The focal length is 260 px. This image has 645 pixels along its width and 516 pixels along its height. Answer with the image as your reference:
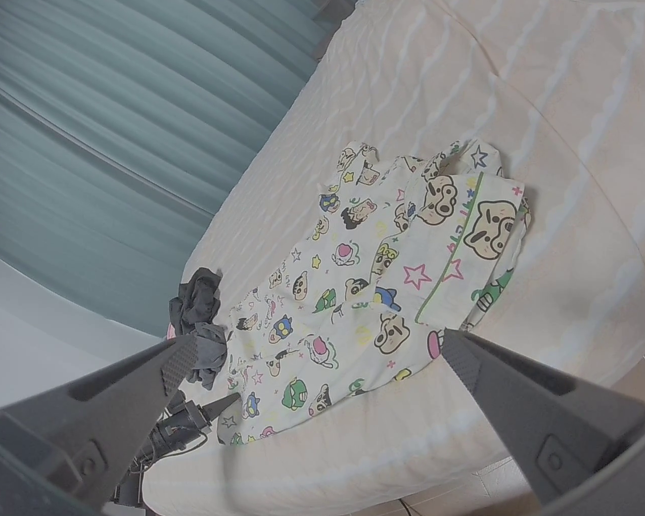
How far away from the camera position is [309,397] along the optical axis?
1.059 ft

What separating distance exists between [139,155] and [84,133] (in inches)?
17.30

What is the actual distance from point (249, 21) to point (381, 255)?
1697mm

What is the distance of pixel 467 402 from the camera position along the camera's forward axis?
0.652 ft

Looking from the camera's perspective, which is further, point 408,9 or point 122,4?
point 122,4

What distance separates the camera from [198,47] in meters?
1.149

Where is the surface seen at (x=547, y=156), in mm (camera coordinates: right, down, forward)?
(221, -87, 195)

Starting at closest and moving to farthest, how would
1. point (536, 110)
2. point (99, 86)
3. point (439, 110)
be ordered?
point (536, 110)
point (439, 110)
point (99, 86)

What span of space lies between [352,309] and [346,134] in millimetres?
407

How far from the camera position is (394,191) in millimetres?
355

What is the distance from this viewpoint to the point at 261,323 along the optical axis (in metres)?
0.527

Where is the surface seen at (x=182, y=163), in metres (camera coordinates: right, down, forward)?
(-0.964, -0.615, 1.573)

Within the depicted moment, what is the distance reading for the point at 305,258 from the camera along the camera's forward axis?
475 millimetres

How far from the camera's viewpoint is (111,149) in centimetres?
135.0

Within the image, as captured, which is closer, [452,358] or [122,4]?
[452,358]

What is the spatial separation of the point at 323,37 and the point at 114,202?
188.4 centimetres

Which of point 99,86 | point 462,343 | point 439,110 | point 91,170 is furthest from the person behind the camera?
point 91,170

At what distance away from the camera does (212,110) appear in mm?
1417

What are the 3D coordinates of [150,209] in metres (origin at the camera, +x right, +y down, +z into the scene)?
(-1.276, -0.313, 1.693)

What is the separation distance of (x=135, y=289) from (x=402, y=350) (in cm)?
251.9

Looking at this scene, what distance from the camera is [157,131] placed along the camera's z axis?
4.562 ft

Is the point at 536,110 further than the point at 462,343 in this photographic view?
Yes

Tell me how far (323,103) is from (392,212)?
62.2cm
